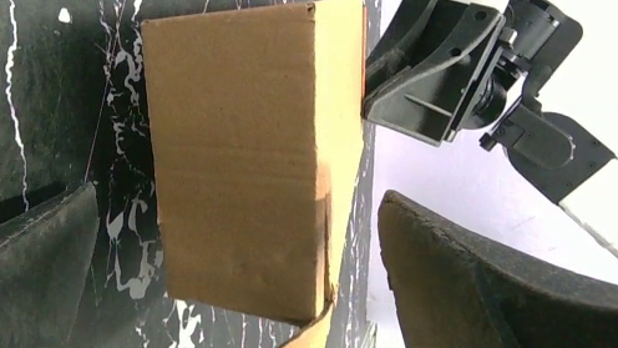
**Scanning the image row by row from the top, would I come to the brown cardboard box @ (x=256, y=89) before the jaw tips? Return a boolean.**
true

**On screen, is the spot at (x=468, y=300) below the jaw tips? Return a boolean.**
true

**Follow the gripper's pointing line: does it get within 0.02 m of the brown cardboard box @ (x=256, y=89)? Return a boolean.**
false

